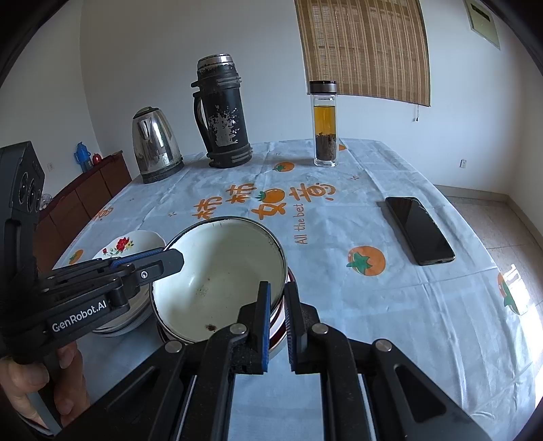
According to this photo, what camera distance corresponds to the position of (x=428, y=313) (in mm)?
175

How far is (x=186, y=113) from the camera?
159.1cm

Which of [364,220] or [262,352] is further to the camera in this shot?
[364,220]

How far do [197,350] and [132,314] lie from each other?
6.45 inches

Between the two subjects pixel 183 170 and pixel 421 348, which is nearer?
pixel 421 348

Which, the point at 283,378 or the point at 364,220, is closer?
the point at 283,378

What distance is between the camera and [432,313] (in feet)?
0.572

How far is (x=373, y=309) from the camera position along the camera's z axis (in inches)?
7.76

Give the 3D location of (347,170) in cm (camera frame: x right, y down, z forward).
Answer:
(17.8, -15.2, 46.4)

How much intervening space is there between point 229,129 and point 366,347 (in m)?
0.555

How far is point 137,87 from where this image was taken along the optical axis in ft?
4.525

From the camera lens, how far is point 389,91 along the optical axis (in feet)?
4.198

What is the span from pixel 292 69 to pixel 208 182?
58.31 inches

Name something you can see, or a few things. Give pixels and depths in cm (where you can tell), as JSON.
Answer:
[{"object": "wooden sideboard", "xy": [78, 199]}, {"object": "black phone", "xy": [419, 229], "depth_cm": 27.2}, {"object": "red-striped bowl", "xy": [278, 325]}, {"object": "white enamel bowl", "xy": [221, 268], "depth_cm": 17.8}]

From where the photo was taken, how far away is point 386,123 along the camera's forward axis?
4.808 feet

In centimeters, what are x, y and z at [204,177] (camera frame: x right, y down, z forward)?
(-18.6, -15.2, 52.9)

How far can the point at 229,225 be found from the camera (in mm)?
175

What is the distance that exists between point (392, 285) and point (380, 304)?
0.107 feet
